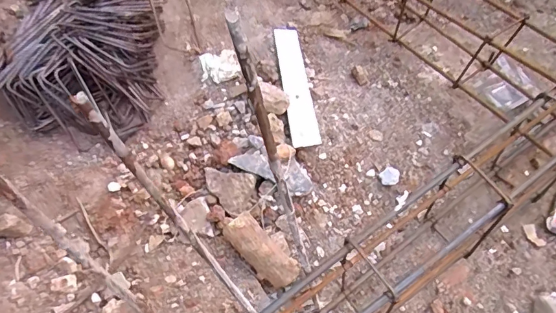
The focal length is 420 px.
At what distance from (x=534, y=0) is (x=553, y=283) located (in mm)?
582

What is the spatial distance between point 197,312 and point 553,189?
606mm

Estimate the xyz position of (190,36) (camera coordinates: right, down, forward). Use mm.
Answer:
(-162, -224, 790)

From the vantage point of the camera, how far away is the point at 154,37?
2.530 feet

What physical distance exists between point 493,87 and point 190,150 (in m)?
0.579

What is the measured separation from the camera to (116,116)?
743 millimetres

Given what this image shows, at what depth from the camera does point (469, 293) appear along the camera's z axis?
2.136ft

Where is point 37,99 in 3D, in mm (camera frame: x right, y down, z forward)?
(-388, -92, 684)

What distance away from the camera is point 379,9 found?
93.4cm

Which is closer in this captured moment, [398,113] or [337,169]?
[337,169]

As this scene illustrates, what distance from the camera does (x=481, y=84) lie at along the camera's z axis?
2.666 ft

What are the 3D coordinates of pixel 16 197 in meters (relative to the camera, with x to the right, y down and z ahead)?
(-0.174, 0.027, 0.283)

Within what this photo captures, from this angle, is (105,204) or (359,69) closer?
(105,204)

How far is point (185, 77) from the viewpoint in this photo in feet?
2.574

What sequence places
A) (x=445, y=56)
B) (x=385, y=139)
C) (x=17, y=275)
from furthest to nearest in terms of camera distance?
1. (x=445, y=56)
2. (x=385, y=139)
3. (x=17, y=275)

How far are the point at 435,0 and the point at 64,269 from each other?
87.3cm

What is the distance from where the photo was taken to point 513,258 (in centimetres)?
66.7

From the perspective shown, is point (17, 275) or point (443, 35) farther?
point (443, 35)

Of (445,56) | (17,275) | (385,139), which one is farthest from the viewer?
(445,56)

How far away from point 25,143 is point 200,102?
294 millimetres

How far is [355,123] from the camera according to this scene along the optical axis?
0.743 meters

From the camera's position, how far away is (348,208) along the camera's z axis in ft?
2.280

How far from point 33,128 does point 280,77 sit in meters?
0.424
